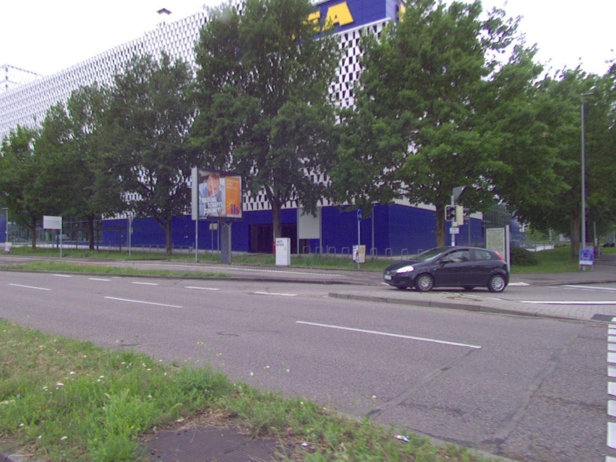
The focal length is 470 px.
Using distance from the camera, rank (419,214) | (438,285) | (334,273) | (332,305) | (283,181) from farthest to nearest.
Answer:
(419,214) → (283,181) → (334,273) → (438,285) → (332,305)

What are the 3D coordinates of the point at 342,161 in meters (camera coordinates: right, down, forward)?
(1.84, -3.68, 25.86)

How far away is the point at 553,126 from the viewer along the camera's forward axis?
24.7m

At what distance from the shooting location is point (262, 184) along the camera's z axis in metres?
28.7

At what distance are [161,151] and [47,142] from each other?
626 inches

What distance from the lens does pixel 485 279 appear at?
15.5 meters

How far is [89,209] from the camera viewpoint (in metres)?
42.9

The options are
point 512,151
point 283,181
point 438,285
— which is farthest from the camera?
point 283,181

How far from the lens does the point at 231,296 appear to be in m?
12.3

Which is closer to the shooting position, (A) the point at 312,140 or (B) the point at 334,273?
(B) the point at 334,273

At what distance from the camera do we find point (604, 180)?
31.6m

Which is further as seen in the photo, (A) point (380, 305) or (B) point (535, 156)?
(B) point (535, 156)

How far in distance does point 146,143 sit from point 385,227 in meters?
21.9

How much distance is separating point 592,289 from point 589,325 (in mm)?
10400

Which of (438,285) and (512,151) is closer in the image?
(438,285)

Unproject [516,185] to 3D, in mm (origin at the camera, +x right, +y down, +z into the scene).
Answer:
(11466, -2452, 27495)

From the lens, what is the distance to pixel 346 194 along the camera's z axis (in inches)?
1165

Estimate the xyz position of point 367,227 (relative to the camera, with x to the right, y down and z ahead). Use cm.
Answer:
(540, -37, 4381)

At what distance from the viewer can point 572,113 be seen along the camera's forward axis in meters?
23.9

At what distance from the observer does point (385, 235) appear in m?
43.0

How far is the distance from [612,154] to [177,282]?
28.4m

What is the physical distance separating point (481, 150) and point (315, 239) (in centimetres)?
1779

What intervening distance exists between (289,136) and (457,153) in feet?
31.5
